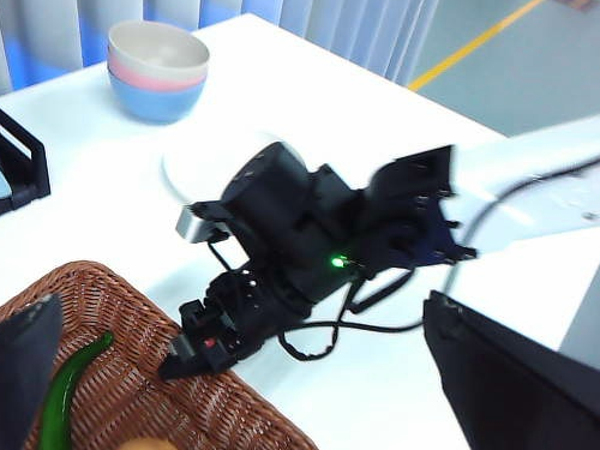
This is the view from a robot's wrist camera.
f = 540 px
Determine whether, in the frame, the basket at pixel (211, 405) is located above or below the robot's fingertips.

below

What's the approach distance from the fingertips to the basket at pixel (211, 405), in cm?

26

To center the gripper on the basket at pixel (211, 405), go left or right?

left

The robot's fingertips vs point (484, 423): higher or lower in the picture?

higher

